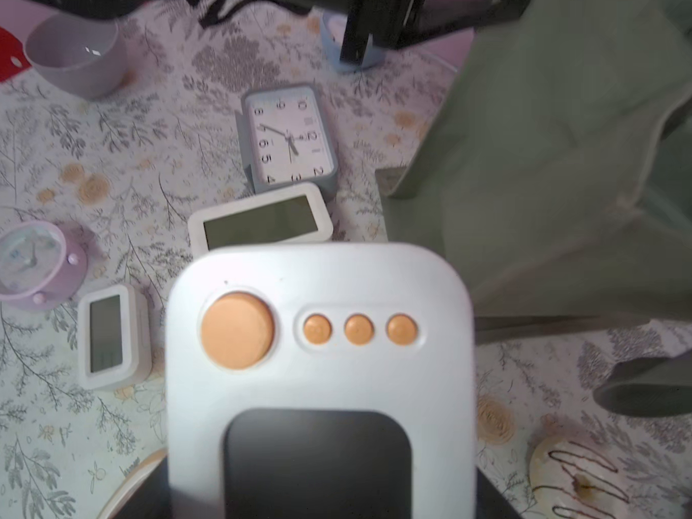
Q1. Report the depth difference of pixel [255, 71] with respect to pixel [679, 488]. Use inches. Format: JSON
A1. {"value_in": 7.0}

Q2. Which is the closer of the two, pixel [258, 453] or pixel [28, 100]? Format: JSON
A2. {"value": "pixel [258, 453]"}

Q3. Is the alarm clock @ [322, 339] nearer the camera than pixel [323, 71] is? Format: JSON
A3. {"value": true}

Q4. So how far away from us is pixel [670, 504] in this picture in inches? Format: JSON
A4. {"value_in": 12.4}

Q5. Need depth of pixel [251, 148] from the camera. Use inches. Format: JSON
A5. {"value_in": 15.1}

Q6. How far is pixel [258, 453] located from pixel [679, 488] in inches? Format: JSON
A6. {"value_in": 16.8}

